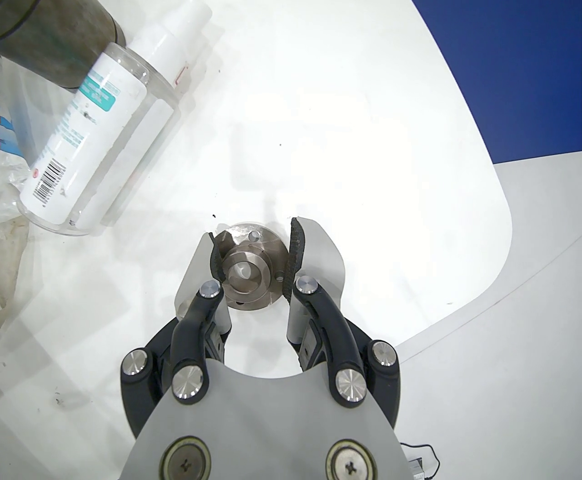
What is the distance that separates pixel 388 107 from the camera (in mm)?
133

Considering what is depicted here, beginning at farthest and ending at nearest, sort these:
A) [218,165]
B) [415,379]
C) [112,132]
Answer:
[415,379]
[218,165]
[112,132]

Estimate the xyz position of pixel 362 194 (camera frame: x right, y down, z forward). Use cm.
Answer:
(5.3, -2.4, 14.0)

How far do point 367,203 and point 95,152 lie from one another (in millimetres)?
151

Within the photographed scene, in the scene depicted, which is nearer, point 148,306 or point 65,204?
point 65,204

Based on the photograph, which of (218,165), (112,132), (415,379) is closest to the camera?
(112,132)

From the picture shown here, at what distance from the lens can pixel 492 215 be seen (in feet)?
0.475

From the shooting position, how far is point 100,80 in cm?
9.2

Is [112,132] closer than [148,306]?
Yes

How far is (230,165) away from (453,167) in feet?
0.485

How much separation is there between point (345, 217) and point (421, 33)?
129mm

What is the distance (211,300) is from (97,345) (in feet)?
0.474

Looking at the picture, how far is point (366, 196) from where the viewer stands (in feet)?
0.461

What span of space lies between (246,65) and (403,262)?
16.2 cm

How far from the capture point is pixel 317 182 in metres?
0.139

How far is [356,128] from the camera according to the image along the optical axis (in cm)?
13.5

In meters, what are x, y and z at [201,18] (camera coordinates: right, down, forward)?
(-0.039, -0.108, 0.104)

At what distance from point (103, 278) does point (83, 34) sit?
13.9 cm

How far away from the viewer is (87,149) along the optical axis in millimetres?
98

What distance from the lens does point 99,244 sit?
0.143 meters

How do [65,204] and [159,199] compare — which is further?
[159,199]

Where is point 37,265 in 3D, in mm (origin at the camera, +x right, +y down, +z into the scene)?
(-168, 23, 144)

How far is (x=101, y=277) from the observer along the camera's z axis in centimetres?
14.5
